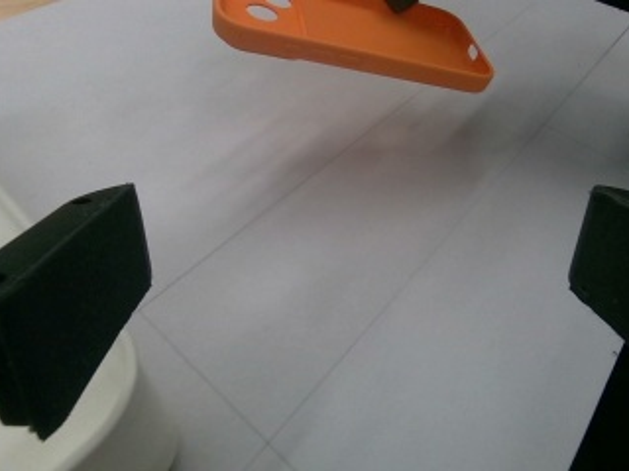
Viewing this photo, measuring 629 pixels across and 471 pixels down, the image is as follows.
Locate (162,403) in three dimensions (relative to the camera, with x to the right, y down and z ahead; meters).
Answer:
(-0.065, 0.072, 0.184)

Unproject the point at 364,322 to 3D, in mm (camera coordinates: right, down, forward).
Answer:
(26, 46, 221)

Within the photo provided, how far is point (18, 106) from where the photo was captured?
30.2 cm

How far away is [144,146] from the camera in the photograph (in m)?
0.29

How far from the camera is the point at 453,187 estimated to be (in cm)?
28.3

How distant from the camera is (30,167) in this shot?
270 mm

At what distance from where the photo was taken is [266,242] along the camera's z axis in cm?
24.7

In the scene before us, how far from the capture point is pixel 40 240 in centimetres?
6.6

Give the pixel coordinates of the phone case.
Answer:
[358,40]

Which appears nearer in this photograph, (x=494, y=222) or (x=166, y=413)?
(x=166, y=413)

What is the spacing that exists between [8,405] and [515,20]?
50.4 centimetres

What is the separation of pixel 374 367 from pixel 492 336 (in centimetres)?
6.7

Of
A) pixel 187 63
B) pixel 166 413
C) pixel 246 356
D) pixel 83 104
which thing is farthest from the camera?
pixel 187 63

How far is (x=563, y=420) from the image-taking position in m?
0.20

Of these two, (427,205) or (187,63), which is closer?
(427,205)

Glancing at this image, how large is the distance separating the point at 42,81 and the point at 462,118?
1.037 feet

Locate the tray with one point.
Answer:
[103, 413]

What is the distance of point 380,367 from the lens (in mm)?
208

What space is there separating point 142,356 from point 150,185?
0.11 meters
